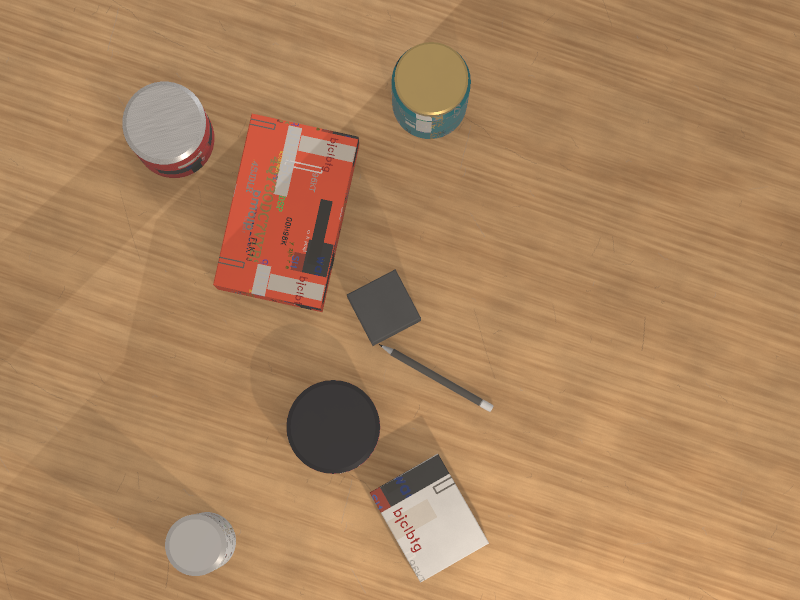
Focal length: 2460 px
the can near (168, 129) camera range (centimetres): 218
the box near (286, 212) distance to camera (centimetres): 222
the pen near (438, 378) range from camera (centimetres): 226
